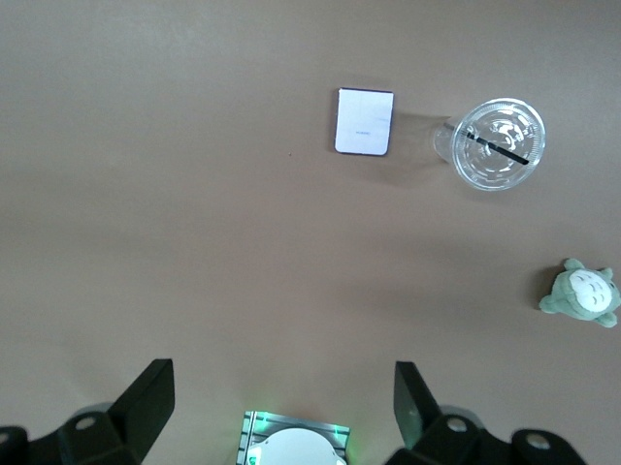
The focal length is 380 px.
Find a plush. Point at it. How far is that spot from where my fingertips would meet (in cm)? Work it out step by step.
Where the fingertips would meet: pixel (288, 370), depth: about 16.4 cm
Plush: pixel (585, 294), depth: about 54.0 cm
Forward = object depth - fingertip depth = 54.0 - 16.4 = 37.6 cm
Right of the fingertips: about 40.7 cm
Down from the fingertips: about 2.9 cm
Total distance = sqrt(forward^2 + right^2 + down^2) = sqrt(37.6^2 + 40.7^2 + 2.9^2) = 55.5 cm
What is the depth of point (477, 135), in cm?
40.9
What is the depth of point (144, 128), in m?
0.540
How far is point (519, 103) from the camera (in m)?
0.396
